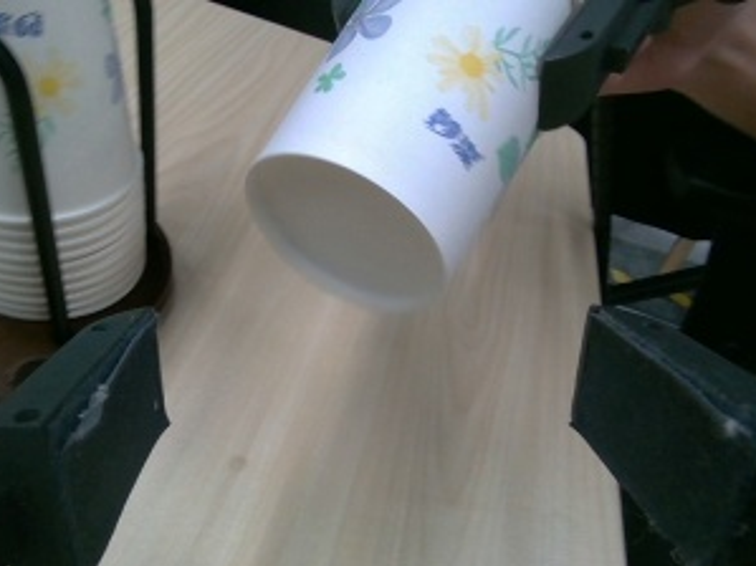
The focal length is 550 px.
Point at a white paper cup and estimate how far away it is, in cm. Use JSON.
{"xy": [380, 173], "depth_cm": 11.6}
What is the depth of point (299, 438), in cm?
21.5
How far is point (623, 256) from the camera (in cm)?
156.3
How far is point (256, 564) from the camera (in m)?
0.180
